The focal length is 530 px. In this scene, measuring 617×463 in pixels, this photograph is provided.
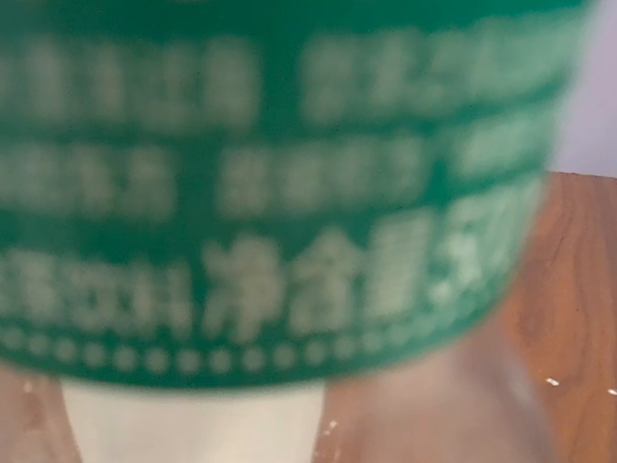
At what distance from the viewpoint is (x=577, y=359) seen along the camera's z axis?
0.285 metres

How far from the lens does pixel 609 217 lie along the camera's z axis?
1.440ft

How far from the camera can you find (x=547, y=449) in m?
0.225

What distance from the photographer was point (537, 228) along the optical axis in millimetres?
409

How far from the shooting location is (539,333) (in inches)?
11.88

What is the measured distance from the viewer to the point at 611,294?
34.3 cm
